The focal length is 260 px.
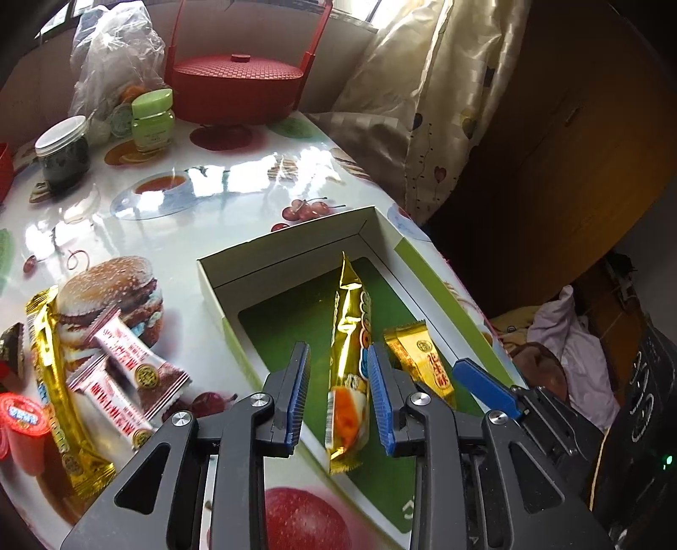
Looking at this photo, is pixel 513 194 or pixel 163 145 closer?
pixel 163 145

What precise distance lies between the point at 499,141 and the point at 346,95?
1.526 feet

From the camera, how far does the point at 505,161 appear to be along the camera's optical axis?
0.62m

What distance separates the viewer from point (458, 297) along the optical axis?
23.9cm

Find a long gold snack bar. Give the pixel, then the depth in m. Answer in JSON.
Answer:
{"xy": [351, 359], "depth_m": 0.141}

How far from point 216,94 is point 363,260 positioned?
28.3cm

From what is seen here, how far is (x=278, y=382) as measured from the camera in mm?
89

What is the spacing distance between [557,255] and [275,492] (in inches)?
36.70

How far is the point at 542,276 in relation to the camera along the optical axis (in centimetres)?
68.3

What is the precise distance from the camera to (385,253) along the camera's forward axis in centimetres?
22.1

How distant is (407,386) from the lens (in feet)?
0.28

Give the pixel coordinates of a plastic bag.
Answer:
[114,50]

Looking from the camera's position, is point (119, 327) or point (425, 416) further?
point (119, 327)

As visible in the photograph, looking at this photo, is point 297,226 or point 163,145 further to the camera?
point 163,145

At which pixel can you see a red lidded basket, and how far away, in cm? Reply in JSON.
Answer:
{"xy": [237, 89], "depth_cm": 24.2}

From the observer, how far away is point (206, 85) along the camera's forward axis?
0.22 m

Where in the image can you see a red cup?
(19, 427)

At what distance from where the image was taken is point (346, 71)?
1.651 feet

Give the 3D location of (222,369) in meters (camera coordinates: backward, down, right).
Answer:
(-0.137, 0.050, -0.067)

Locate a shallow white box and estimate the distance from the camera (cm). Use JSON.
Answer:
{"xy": [237, 264], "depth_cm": 15.6}

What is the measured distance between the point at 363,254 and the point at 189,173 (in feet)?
0.62

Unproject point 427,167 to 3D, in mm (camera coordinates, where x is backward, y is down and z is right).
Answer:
(-547, -277, 215)
